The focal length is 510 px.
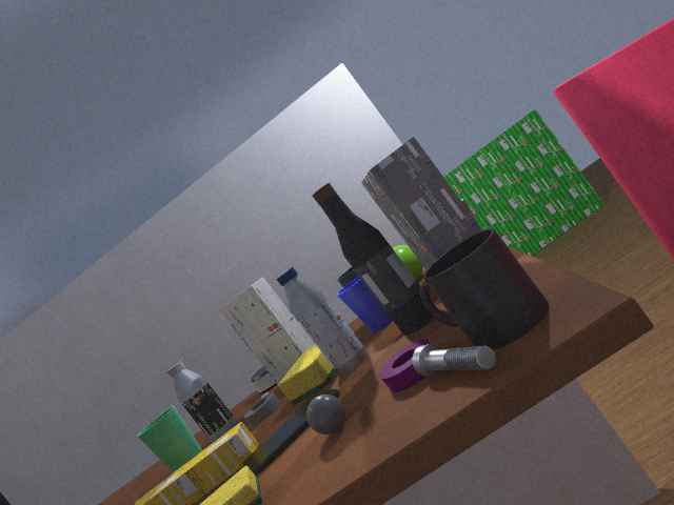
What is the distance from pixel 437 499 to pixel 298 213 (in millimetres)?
841

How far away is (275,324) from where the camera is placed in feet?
2.88

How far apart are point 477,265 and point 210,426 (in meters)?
0.64

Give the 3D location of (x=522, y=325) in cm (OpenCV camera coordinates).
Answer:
(16.5, 6.5, 45.0)

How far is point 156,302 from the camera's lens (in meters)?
1.34

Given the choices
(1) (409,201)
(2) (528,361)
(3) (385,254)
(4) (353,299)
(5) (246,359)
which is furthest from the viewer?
(5) (246,359)

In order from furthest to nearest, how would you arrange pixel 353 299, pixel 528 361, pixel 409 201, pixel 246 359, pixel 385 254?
pixel 246 359 → pixel 353 299 → pixel 385 254 → pixel 409 201 → pixel 528 361

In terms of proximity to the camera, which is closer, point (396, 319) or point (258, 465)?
point (258, 465)

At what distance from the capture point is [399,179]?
23.20 inches

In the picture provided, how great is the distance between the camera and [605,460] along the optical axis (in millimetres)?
1293

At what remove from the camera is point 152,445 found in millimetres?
748

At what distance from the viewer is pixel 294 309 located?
2.361ft

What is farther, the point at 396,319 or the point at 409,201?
the point at 396,319

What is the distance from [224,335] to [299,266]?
0.897 feet

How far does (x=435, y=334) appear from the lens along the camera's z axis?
2.023 ft

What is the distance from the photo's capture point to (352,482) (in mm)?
422

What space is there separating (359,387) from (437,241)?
0.674ft

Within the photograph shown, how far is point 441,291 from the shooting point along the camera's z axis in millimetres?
470

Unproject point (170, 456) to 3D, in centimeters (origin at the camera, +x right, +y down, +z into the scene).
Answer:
(-24.7, 30.2, 74.9)

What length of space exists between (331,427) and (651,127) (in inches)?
25.17

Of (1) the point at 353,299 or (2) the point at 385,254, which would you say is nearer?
(2) the point at 385,254

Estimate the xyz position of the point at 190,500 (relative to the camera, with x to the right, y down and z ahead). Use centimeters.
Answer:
(-19.2, 32.5, 66.2)

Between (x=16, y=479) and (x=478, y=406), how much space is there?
5.076 feet
